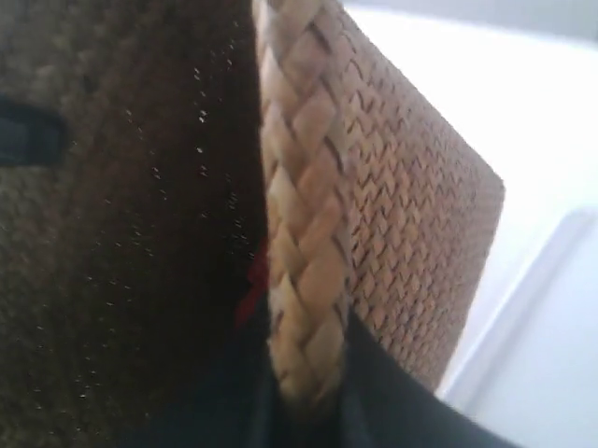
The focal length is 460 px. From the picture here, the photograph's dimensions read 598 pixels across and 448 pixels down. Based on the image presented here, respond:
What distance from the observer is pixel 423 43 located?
27.56 inches

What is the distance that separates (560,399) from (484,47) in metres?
0.477

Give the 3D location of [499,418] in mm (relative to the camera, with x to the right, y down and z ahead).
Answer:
(168, 179, 389)

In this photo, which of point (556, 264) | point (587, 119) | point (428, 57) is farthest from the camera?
point (428, 57)

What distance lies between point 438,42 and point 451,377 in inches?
19.24

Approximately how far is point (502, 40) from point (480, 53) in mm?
40

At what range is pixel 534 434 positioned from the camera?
0.376m

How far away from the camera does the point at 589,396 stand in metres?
0.382

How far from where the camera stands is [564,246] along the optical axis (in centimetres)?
46.1

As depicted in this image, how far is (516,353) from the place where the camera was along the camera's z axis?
1.362 feet

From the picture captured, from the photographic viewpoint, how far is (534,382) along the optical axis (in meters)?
0.398

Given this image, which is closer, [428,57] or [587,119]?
[587,119]

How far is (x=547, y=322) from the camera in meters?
0.424

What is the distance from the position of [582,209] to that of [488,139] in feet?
0.438

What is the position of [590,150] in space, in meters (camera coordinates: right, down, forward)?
(0.326, -0.060, 0.518)

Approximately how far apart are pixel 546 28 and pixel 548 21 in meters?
0.018

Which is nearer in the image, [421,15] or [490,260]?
[490,260]

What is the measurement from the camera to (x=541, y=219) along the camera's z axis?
0.485 m

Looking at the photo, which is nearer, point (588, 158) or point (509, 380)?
point (509, 380)

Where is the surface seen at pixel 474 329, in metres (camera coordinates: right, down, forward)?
(0.166, 0.118, 0.436)

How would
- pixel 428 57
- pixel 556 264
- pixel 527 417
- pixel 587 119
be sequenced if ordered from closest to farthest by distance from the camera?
pixel 527 417 → pixel 556 264 → pixel 587 119 → pixel 428 57

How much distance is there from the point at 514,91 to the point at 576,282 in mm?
272

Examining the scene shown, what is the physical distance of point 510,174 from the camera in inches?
20.72
